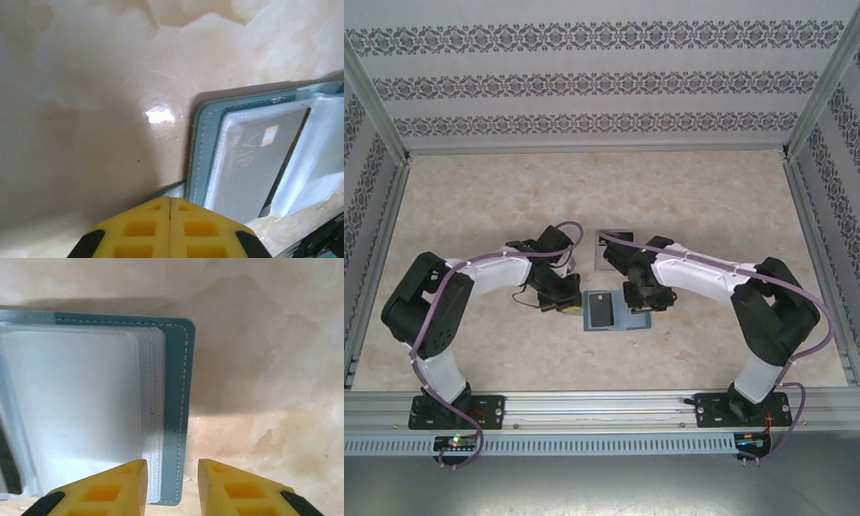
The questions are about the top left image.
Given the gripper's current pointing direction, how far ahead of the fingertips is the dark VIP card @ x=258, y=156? 2.6cm in the pointing direction.
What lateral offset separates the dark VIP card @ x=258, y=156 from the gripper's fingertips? Should be 4.7cm right.
